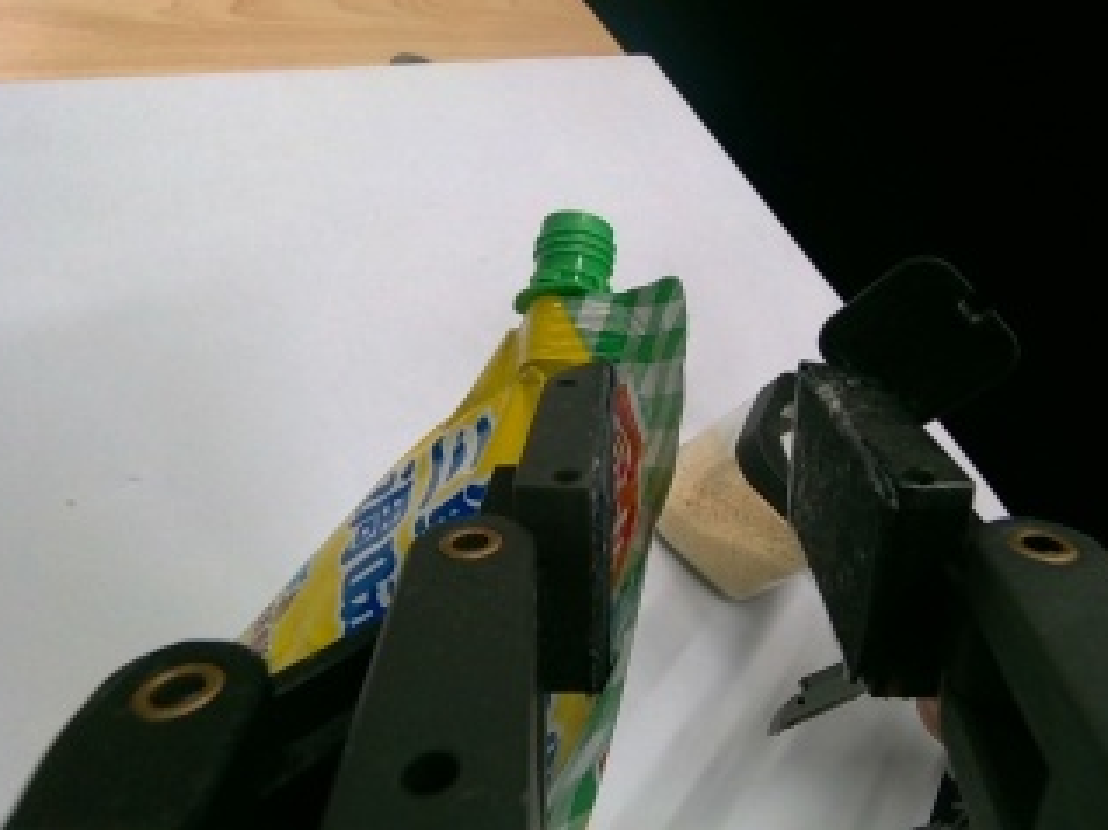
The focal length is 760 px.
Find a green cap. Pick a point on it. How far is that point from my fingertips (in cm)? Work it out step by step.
Where the fingertips would meet: at (698, 428), depth ≈ 11.2 cm
Green cap: at (576, 235), depth ≈ 14.6 cm
Ahead = object depth − fingertip depth = 14.6 − 11.2 = 3.4 cm
Right of the fingertips ≈ -2.0 cm
Down from the fingertips ≈ -3.7 cm
Straight-line distance = √(ahead² + right² + down²) = √(3.4² + (-2.0)² + (-3.7)²) = 5.4 cm
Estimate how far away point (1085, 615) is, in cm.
6.2
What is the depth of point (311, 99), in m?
0.370
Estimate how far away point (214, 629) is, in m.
0.236
